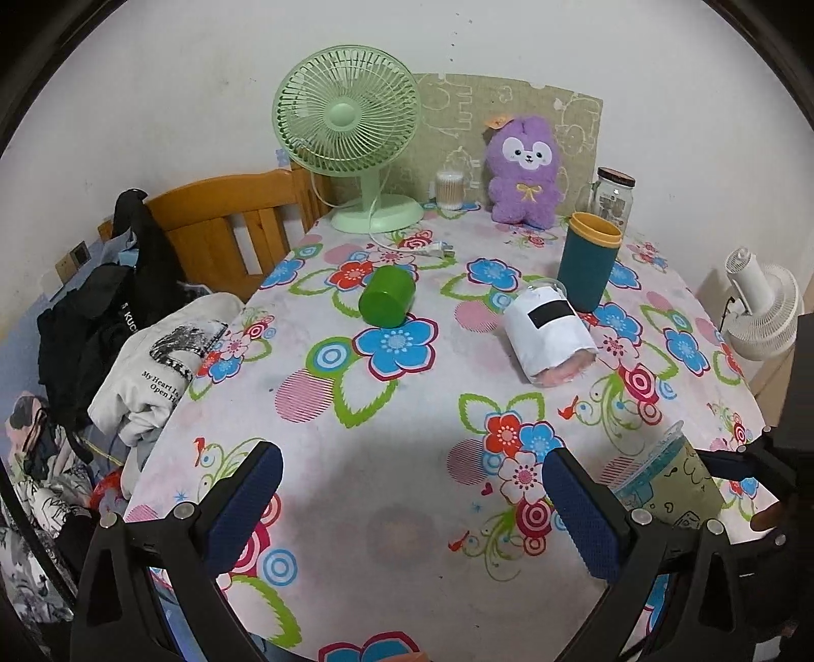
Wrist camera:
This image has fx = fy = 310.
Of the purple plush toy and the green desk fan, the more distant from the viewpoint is the purple plush toy.
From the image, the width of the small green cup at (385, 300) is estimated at 1.9 inches.
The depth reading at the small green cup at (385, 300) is 12.0 inches.
